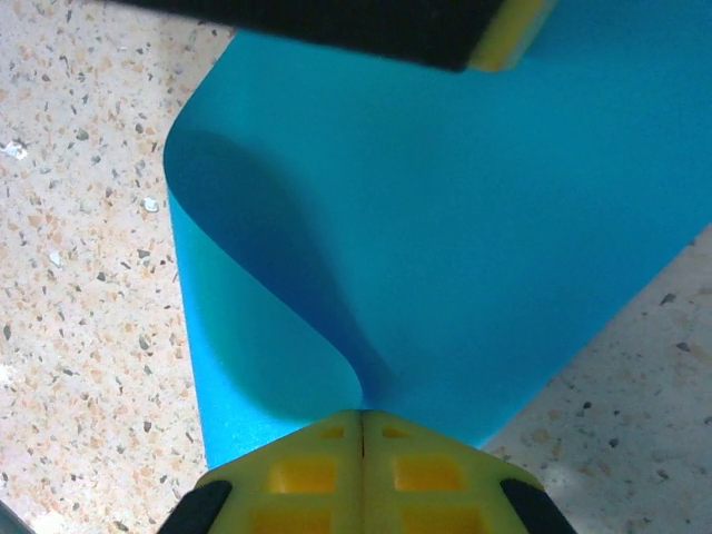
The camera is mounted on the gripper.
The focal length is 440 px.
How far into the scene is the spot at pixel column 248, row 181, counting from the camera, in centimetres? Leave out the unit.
9.8
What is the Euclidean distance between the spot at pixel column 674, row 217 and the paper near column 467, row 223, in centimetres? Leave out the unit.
3.5
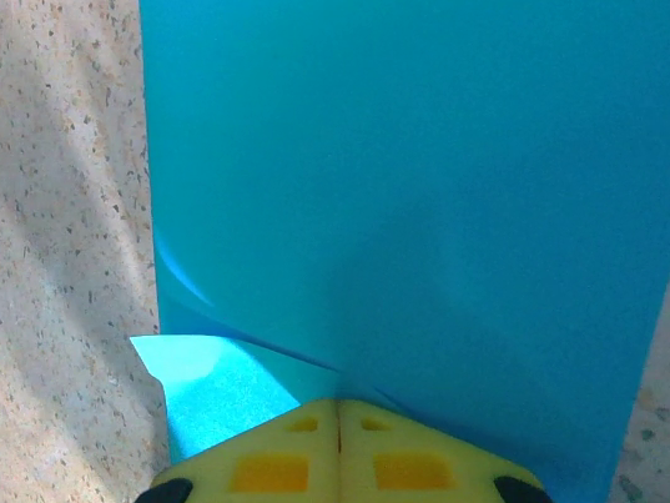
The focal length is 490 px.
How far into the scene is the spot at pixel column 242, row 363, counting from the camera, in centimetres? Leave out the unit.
11.1
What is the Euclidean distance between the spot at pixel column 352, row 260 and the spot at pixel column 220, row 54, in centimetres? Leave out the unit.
5.0
